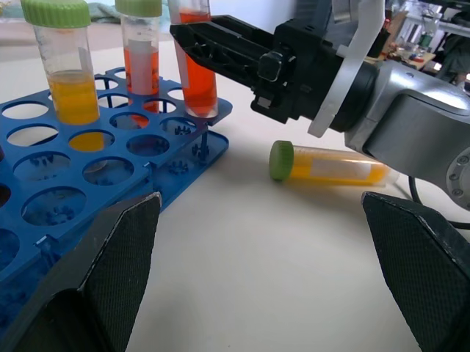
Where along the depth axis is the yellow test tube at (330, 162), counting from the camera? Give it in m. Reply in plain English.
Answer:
The distance between the lens and the yellow test tube at (330, 162) is 0.247 m.
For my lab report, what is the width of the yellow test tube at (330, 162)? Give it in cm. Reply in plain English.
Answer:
The breadth of the yellow test tube at (330, 162) is about 3.2 cm.
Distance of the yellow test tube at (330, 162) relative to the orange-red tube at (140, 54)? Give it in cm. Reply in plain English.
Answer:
Measured in 3D, the distance from the orange-red tube at (140, 54) to the yellow test tube at (330, 162) is 18.1 cm.
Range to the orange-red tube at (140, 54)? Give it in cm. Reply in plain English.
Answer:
Measured from the camera, the orange-red tube at (140, 54) is 23.5 cm away.
